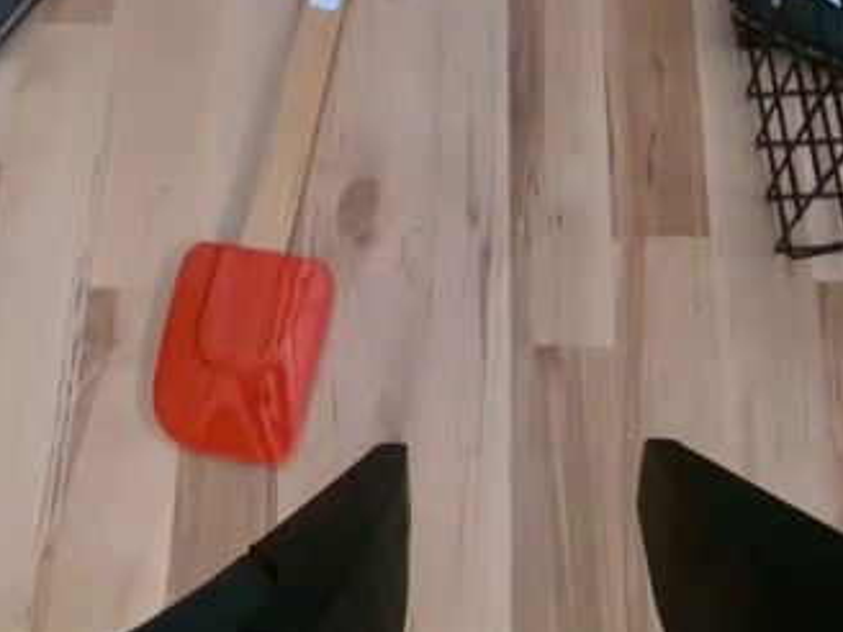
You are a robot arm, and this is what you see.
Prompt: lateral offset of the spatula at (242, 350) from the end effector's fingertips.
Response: 9.6 centimeters left

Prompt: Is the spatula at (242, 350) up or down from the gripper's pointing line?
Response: down

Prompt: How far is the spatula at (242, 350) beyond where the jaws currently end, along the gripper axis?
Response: 20.9 centimeters

